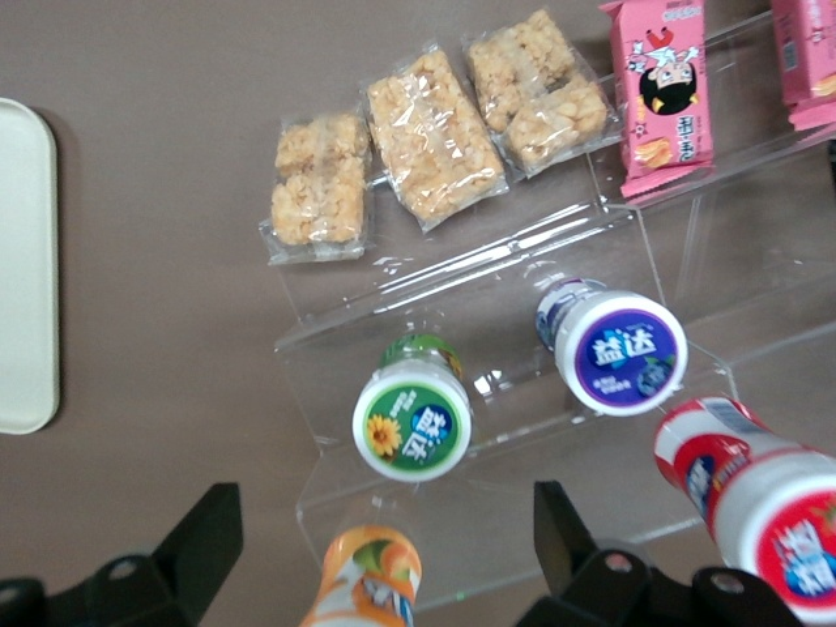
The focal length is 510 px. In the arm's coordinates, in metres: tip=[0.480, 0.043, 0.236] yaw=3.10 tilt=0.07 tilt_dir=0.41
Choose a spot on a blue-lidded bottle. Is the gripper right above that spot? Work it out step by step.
Blue-lidded bottle: pixel (611, 350)
Spot straight below the gripper: (413, 405)
Error right in the image ≈ 0.087 m
Error up in the image ≈ 0.025 m
Image right, in the arm's axes = (cos(yaw), sin(yaw)) = (cos(3.10), sin(3.10)) = (-0.999, 0.042)
Image up, in the arm's axes = (-sin(yaw), cos(yaw)) = (-0.042, -0.999)
Move = error right × image right + error up × image up = 0.087 × (-0.999, 0.042) + 0.025 × (-0.042, -0.999) = (-0.088, -0.021) m
New position = tip + move = (0.480, 0.043) + (-0.088, -0.021) = (0.392, 0.022) m
Length of the move = √((-0.088)² + (-0.021)²) = 0.090 m
Lined up (within 0.02 m)? 0.090 ≥ 0.02, so no
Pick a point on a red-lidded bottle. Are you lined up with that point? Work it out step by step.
Red-lidded bottle: pixel (766, 504)
Spot straight below the gripper: (413, 405)
Error right in the image ≈ 0.123 m
Error up in the image ≈ -0.014 m
Image right, in the arm's axes = (cos(yaw), sin(yaw)) = (cos(3.10), sin(3.10)) = (-0.999, 0.042)
Image up, in the arm's axes = (-sin(yaw), cos(yaw)) = (-0.042, -0.999)
Move = error right × image right + error up × image up = 0.123 × (-0.999, 0.042) + (-0.014) × (-0.042, -0.999) = (-0.122, 0.019) m
New position = tip + move = (0.480, 0.043) + (-0.122, 0.019) = (0.358, 0.062) m
Length of the move = √((-0.122)² + 0.019²) = 0.123 m
Lined up (within 0.02 m)? 0.123 ≥ 0.02, so no
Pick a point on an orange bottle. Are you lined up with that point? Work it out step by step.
Orange bottle: pixel (367, 579)
Spot straight below the gripper: (413, 405)
Error right in the image ≈ -0.020 m
Error up in the image ≈ -0.075 m
Image right, in the arm's axes = (cos(yaw), sin(yaw)) = (cos(3.10), sin(3.10)) = (-0.999, 0.042)
Image up, in the arm's axes = (-sin(yaw), cos(yaw)) = (-0.042, -0.999)
Move = error right × image right + error up × image up = -0.020 × (-0.999, 0.042) + (-0.075) × (-0.042, -0.999) = (0.023, 0.074) m
New position = tip + move = (0.480, 0.043) + (0.023, 0.074) = (0.503, 0.117) m
Length of the move = √(0.023² + 0.074²) = 0.077 m
Lined up (within 0.02 m)? 0.077 ≥ 0.02, so no
